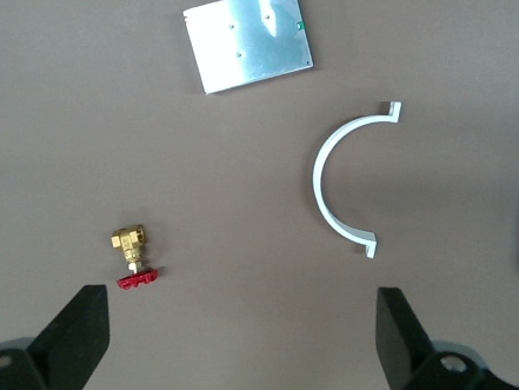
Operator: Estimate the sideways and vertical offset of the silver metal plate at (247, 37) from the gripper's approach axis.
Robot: Go 1.7cm left and 14.7cm up.
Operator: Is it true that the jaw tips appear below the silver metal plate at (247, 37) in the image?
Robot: Yes.
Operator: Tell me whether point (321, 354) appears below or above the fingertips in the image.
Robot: Point (321, 354) appears below the fingertips in the image.
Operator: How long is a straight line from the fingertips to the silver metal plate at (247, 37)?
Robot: Something like 40.3cm.
